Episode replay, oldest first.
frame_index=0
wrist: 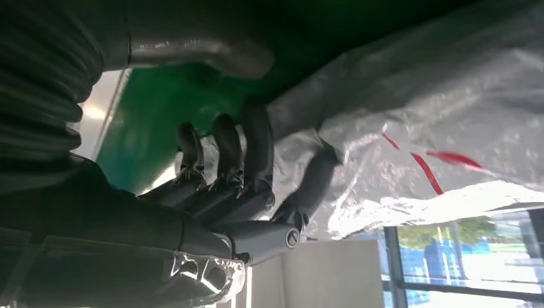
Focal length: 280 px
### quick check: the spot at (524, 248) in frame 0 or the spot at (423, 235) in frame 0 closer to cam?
spot at (524, 248) in frame 0

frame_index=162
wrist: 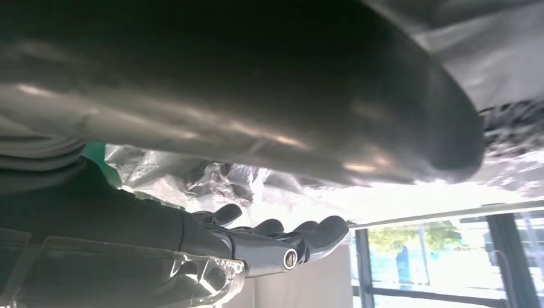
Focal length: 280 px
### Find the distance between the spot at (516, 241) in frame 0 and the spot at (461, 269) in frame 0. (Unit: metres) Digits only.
0.45

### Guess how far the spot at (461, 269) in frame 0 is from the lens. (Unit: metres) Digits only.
2.24

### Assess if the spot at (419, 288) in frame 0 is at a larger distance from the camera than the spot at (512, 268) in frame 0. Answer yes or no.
Yes

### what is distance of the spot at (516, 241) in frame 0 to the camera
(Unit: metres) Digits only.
2.00

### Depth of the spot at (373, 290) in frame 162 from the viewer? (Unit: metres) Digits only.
2.57

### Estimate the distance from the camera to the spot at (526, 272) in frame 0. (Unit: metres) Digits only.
1.93

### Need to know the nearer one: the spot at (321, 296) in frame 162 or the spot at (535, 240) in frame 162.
spot at (535, 240) in frame 162

